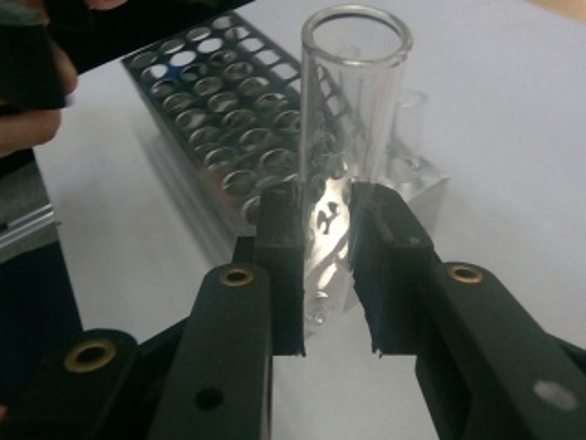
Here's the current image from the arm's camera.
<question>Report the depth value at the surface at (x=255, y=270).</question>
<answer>About 74 millimetres.</answer>
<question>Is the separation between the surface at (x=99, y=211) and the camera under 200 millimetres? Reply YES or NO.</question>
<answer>NO.</answer>
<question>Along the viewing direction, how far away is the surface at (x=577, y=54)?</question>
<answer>About 345 millimetres.</answer>
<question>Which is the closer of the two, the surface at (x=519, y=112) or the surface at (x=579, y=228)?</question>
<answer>The surface at (x=579, y=228).</answer>
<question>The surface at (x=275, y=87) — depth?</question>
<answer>About 259 millimetres.</answer>
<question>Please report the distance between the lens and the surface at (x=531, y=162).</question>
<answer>About 284 millimetres.</answer>
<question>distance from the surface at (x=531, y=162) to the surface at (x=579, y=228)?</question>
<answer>About 60 millimetres.</answer>
